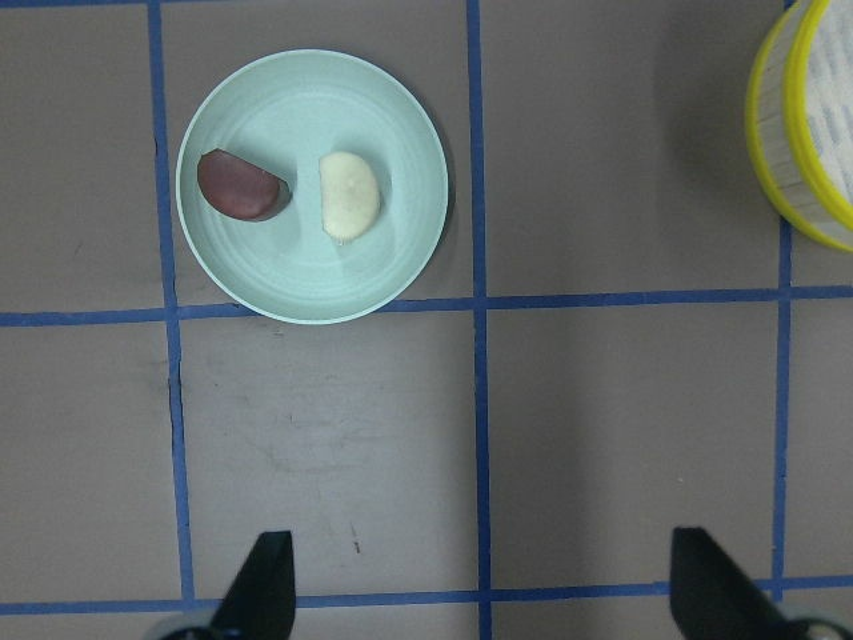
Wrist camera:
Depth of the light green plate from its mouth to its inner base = 0.022 m
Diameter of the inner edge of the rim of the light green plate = 0.191 m
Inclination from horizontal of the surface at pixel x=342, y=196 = 4 degrees
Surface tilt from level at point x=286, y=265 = 3 degrees
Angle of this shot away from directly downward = 4 degrees
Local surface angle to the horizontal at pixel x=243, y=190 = 2 degrees
